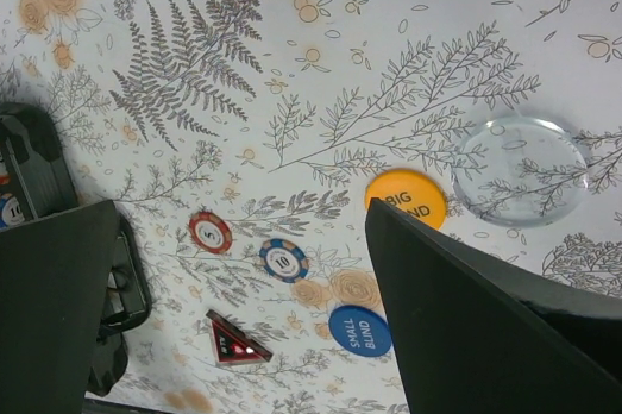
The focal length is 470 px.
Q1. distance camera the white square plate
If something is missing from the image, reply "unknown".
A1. unknown

Q2. Before I do anything, I need to know how wide the blue-and-white chip at 282,259 is. If something is missing from the image, reply "unknown".
A2. I'd estimate 40mm.

Q3. Give a pixel on the dark red-marked triangle, and its distance along the optical axis in millimeters. If something is missing from the image, reply "unknown".
A3. 236,340, 426mm

